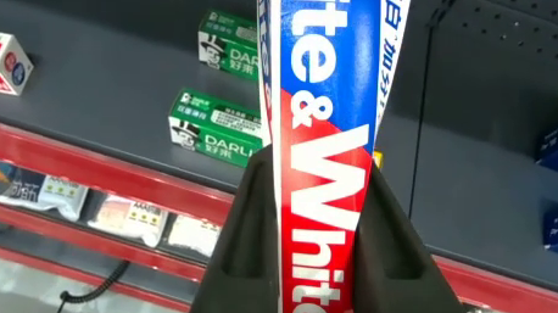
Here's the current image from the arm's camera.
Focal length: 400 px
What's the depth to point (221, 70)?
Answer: Approximately 16 inches.
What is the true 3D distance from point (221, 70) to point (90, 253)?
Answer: Approximately 33 inches.
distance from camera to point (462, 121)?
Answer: Approximately 17 inches.
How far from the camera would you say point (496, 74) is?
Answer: Approximately 19 inches.
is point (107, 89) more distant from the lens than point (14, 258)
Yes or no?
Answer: No.
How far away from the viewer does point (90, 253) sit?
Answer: Approximately 41 inches.
